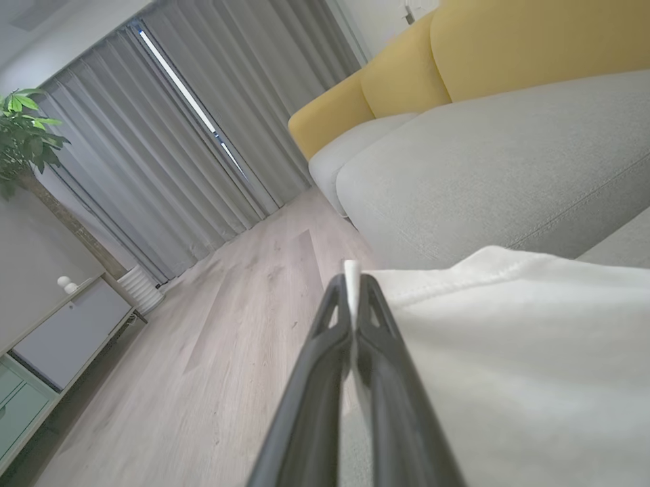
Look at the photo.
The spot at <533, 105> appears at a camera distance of 0.636 m.
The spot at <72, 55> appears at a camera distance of 2.890 m.
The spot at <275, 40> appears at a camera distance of 3.062 m.
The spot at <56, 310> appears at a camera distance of 1.942 m.
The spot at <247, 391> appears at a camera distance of 1.049 m.
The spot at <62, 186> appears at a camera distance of 3.219 m.
